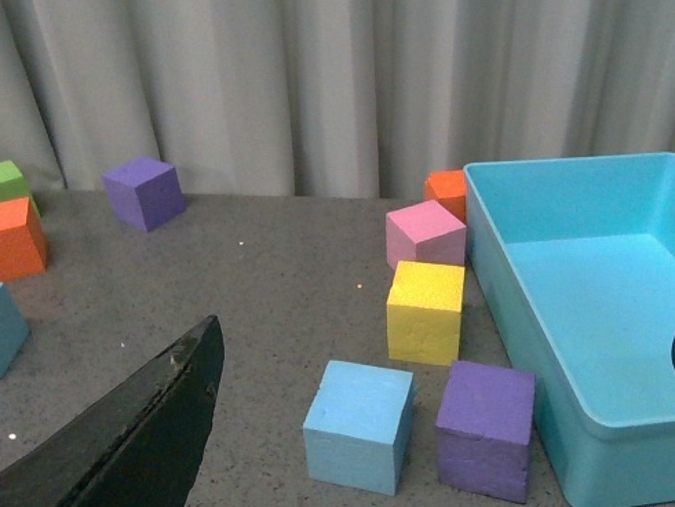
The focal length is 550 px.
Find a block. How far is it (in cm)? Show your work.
Position in the image: (358, 422)
Edges: (345, 486), (370, 365)
Apparent size = √((370 − 345)² + (486 − 365)²) = 124 px
Actual size ≈ 8.0 cm
Depth = focal length × actual size / apparent size = 550 × 8.0 / 124 = 35.5 cm
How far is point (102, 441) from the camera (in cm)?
6.7
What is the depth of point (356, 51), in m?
0.625
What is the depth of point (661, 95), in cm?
63.8
